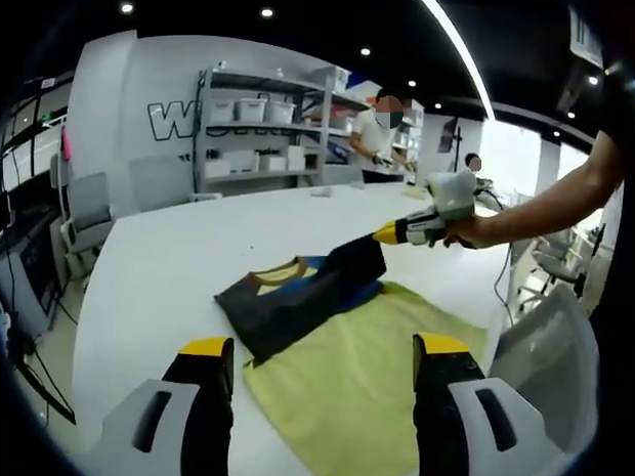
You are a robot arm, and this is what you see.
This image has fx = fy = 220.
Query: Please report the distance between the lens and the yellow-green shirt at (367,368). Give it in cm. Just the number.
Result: 25.4
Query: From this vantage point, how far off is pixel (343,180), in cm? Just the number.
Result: 159.4
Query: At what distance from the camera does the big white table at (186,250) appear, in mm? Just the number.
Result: 511
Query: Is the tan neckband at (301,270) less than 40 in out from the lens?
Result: yep
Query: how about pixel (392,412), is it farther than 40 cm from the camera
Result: nope
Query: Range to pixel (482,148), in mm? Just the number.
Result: 3906
